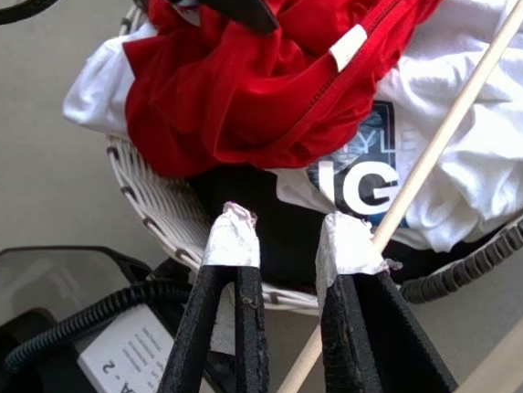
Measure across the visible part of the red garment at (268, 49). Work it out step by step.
True size ≈ 19.6 cm
Opposite edges: (125, 49), (402, 49)
Apparent size = 402 − 125 = 277 px
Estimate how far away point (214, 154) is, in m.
0.405
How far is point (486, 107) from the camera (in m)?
0.373
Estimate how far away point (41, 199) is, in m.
0.945
